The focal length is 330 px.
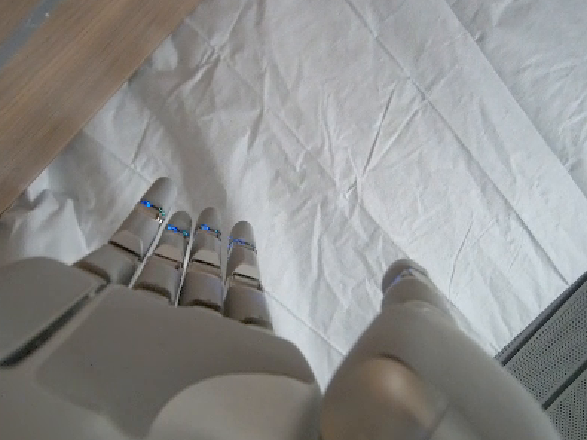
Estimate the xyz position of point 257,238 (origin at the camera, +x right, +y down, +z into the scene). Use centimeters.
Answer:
(-6.0, 2.8, 52.4)

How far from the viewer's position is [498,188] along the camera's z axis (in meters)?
0.647

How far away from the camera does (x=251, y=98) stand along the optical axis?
48.7 cm

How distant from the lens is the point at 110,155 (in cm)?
46.3

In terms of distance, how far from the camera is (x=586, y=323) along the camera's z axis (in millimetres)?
1311

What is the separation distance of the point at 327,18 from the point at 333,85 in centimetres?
9.1

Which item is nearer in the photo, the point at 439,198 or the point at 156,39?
the point at 156,39

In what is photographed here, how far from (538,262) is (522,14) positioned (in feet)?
1.368

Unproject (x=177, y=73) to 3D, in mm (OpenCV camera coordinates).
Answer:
(-170, -196, 464)

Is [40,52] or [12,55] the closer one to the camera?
[12,55]

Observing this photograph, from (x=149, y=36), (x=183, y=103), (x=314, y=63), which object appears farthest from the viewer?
(x=314, y=63)

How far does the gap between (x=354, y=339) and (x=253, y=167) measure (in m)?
0.359

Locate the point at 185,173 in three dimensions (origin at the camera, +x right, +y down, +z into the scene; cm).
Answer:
(-16.9, -6.7, 49.1)

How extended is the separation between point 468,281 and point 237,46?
573 millimetres

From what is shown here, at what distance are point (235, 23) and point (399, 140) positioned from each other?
1.025 ft

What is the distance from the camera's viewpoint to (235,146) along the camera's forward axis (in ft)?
1.602

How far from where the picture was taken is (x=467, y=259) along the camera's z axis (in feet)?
2.168

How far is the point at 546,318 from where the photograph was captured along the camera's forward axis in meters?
1.403

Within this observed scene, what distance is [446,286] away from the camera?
66.1 centimetres

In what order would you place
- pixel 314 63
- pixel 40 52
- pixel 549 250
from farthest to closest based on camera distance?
1. pixel 549 250
2. pixel 314 63
3. pixel 40 52

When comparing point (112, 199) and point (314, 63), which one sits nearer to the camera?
point (112, 199)

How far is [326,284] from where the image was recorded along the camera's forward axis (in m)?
0.593

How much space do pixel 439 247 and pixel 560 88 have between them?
1.064 feet
